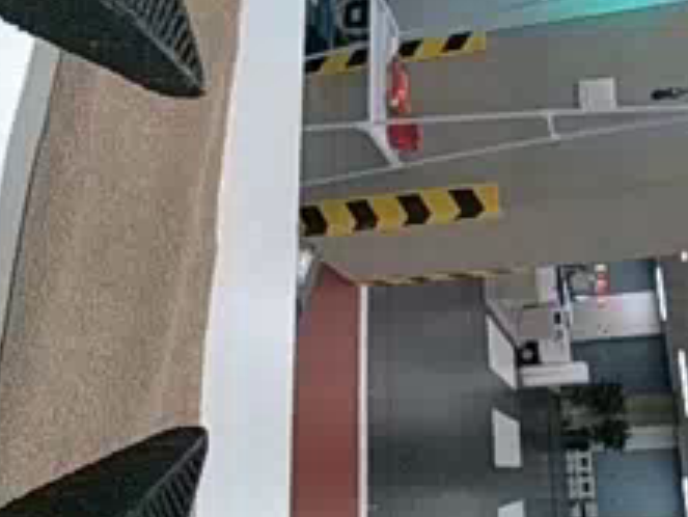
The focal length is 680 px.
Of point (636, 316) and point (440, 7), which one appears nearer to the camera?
point (440, 7)

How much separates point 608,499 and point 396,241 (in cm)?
1301.5

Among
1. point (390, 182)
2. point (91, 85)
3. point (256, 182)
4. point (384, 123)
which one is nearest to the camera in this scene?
point (91, 85)

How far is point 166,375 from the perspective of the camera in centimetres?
45.8

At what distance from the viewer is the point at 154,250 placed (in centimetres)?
44.8

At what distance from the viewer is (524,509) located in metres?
7.647

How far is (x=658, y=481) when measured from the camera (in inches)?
511.93

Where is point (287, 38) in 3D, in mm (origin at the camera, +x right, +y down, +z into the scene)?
(-54, -224, 710)

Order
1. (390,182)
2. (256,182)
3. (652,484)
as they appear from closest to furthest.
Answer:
(256,182) → (390,182) → (652,484)

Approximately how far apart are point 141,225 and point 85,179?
48mm

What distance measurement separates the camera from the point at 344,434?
9.700 ft

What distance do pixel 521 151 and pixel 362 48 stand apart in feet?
2.537

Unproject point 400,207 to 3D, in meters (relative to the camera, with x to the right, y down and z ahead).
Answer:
(0.201, -0.179, 2.360)

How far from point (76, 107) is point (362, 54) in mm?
2305

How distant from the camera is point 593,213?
227.7 cm

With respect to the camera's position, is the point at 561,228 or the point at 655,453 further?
the point at 655,453

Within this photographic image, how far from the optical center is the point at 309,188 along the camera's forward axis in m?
2.477

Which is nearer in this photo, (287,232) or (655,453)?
(287,232)

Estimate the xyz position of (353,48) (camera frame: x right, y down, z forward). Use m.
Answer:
(0.044, -0.800, 2.606)

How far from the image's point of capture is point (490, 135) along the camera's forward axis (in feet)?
7.525

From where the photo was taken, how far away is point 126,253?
1.395 feet

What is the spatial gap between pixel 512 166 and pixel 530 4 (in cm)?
60.6

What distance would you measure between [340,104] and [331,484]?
58.79 inches
